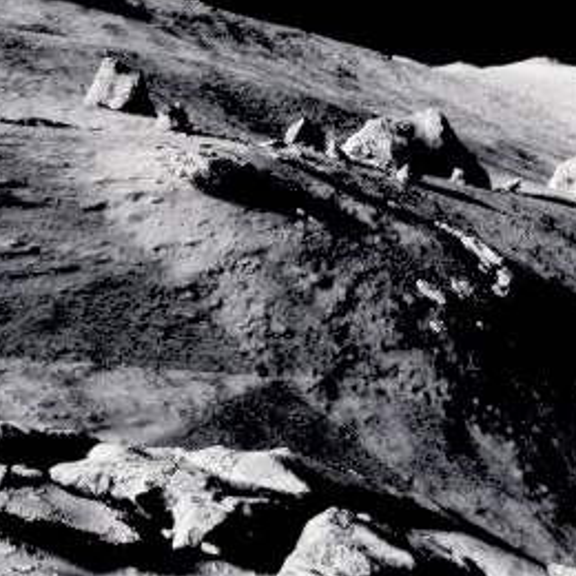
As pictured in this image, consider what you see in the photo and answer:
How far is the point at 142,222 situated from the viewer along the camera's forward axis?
2033 cm

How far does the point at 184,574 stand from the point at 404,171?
1717 inches

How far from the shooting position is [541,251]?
40.9 meters

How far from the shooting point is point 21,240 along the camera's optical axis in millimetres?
16011

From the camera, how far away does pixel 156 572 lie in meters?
5.64

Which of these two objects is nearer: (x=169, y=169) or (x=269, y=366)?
(x=269, y=366)

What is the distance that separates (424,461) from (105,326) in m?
6.23

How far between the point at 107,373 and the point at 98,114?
1913 inches

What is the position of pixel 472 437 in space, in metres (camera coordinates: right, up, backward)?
(3.82, -2.93, -16.46)

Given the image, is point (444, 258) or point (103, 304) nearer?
point (103, 304)

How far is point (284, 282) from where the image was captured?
1999 centimetres

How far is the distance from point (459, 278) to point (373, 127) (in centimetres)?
4253

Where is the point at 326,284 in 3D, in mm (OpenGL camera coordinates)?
(1051, 240, -20961)

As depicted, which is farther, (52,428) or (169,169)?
(169,169)

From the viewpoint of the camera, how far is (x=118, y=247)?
1812 centimetres

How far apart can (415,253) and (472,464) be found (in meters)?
12.3

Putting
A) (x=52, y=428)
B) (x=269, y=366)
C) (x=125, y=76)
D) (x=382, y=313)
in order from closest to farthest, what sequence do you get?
(x=52, y=428), (x=269, y=366), (x=382, y=313), (x=125, y=76)

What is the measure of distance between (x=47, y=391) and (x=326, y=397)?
669cm

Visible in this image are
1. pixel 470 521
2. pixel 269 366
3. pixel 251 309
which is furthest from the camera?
pixel 251 309

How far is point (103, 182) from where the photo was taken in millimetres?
22944

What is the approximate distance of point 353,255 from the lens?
77.7 feet

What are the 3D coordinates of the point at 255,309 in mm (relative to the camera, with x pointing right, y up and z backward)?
(-820, -382, -17580)

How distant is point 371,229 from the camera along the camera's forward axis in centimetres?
2718
